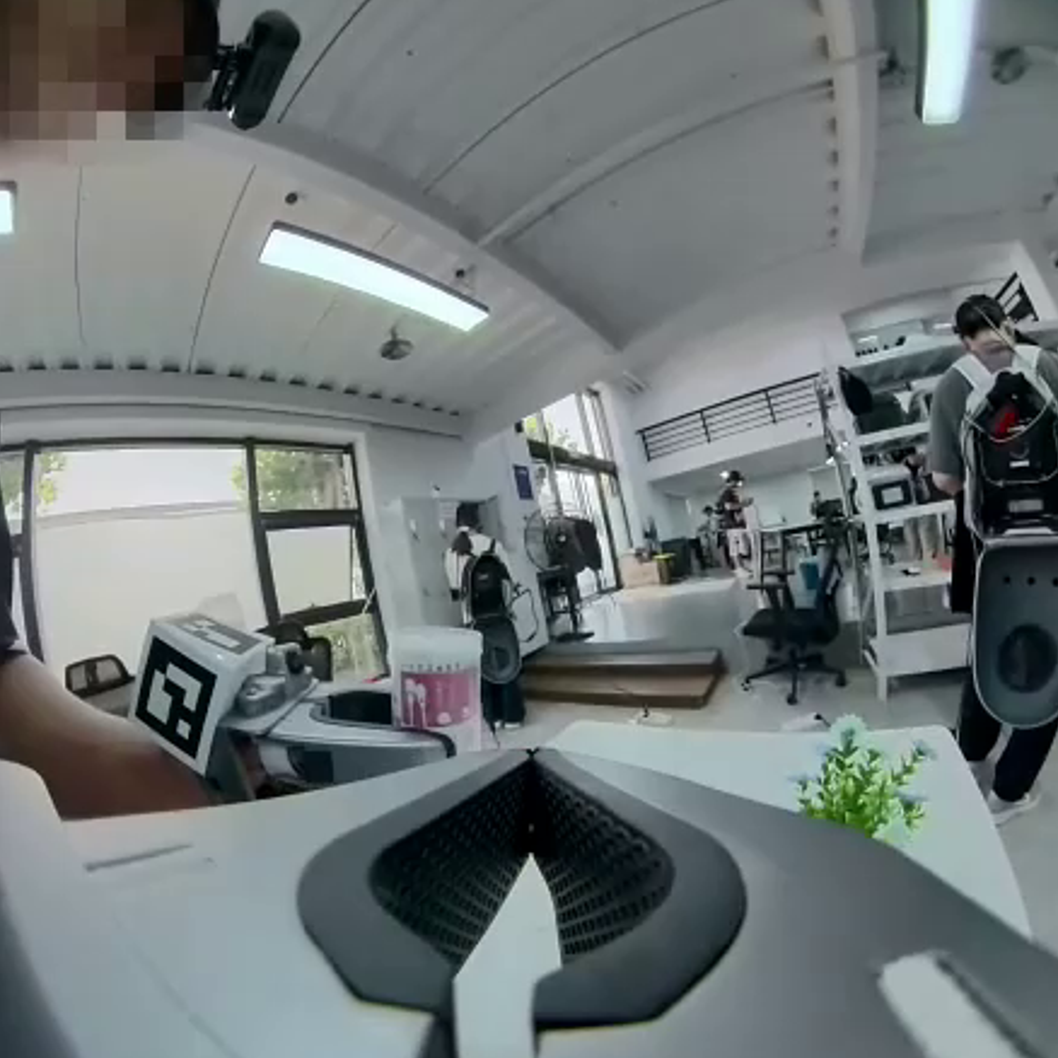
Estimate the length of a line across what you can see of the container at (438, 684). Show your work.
Real size ≈ 4.7 cm
Opposite edges: (394, 688), (479, 688)
Apparent size = 479 − 394 = 85 px
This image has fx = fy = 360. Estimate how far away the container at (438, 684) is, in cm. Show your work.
Distance from the camera = focal length × real size ÷ apparent size = 360 × 4.7 ÷ 85 = 19.9 cm
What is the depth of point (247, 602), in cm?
225.4
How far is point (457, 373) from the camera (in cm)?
286.7
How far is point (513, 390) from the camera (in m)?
3.304
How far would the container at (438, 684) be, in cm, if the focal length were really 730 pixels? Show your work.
Distance from the camera = focal length × real size ÷ apparent size = 730 × 4.7 ÷ 85 = 40.4 cm
